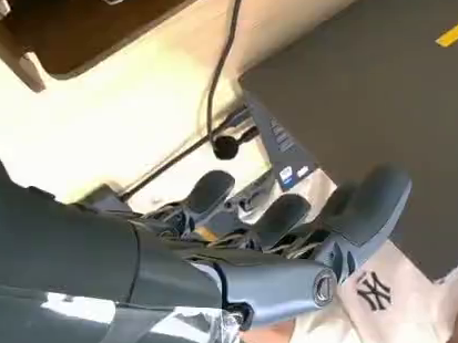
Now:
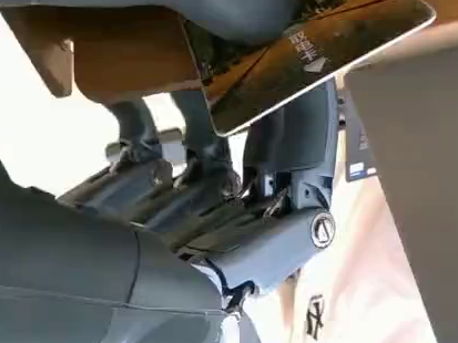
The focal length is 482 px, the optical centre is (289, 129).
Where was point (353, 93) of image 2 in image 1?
[255, 93]
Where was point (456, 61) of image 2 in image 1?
[327, 35]
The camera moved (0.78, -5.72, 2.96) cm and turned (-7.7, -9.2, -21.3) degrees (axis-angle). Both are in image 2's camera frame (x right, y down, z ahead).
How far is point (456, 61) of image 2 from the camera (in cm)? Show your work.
Same point in image 1: (327, 35)
Lens distortion: small
Without the rotation = (327, 35) rotated by (7.7, 9.2, 21.3) degrees = (454, 0)
Parallax in y = 0 - 61 = -61 px
Pixels from centre = 0 - 129 = -129 px
Depth = (focal length * move down - pixels from centre * move ahead) / parallax = (482 * (-5.72) - (-129) * 2.96) / (-61) = (-2757.04 - (-381.84)) / (-61) = -2375.2 / (-61) = 38.9 cm
